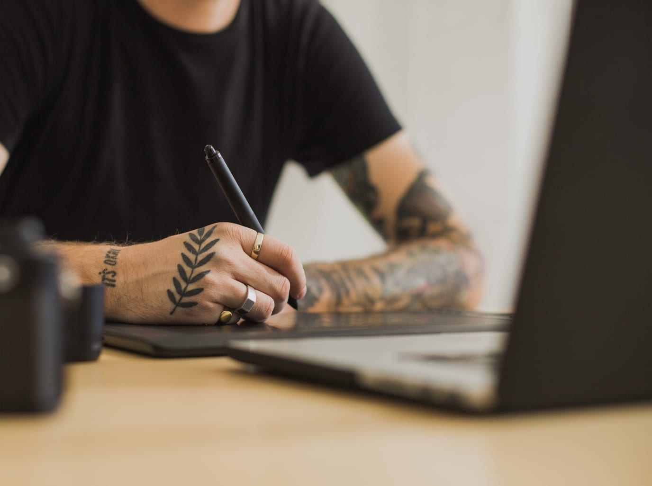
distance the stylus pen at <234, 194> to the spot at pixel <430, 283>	0.328 meters
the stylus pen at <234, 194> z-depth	0.798 meters
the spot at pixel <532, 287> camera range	0.440 meters
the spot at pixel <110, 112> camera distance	1.133 meters
